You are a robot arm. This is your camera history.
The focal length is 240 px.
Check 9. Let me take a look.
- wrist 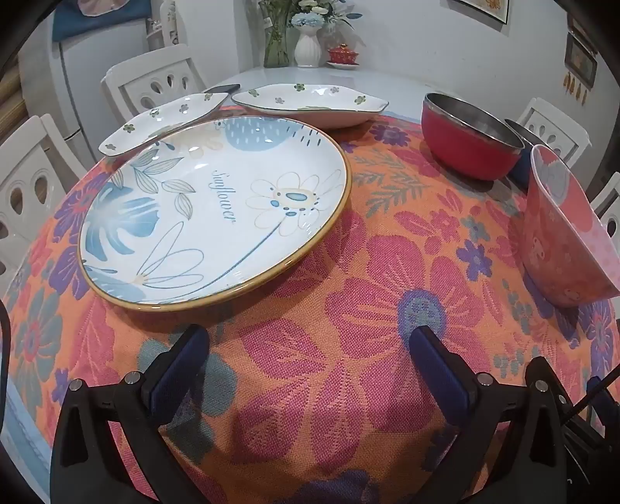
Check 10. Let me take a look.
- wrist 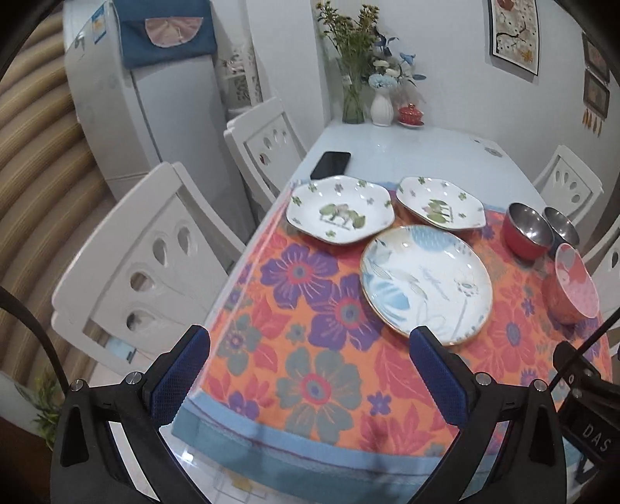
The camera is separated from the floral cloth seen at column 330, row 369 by 252 millimeters.
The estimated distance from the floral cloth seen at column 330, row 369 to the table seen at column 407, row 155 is 626 millimeters.
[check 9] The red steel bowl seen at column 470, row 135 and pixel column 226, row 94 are 295 millimeters apart.
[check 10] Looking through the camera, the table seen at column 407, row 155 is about 616 millimeters away.
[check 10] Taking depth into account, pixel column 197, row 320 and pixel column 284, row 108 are 714 millimeters apart.
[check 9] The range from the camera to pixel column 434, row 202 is 169 millimeters.
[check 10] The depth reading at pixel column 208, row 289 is 437 millimeters.
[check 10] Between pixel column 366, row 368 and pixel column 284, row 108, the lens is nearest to pixel column 366, row 368.
